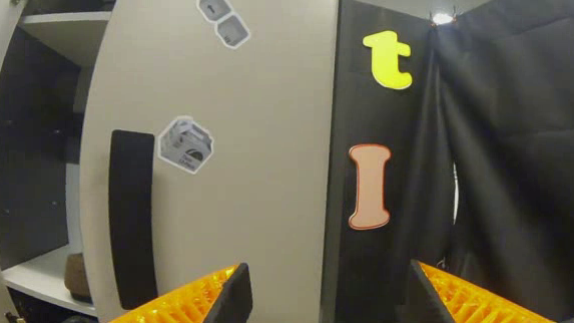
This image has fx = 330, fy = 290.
Between the spot at pixel [451, 54] and the spot at pixel [222, 147], which is further from where the shot was taken?
=> the spot at pixel [451, 54]
Depth order question: does the spot at pixel [211, 230] come after the spot at pixel [312, 168] going away from the camera? Yes or no?
=> no
What is the distance between the camera and the spot at pixel [317, 307]? Round it. Say it as you would aloud.
=> thirty-four centimetres
Straight-line distance, the spot at pixel [211, 230] to the spot at pixel [312, 168]? Round it. Say it as you would aloud.
=> thirteen centimetres
what depth is the spot at pixel [391, 275] at
Round it. Say it as you would aloud.
=> one hundred one centimetres
Estimate how far from the lens the spot at pixel [420, 163] is. Round it. Say it as you would aloud.
=> one hundred five centimetres
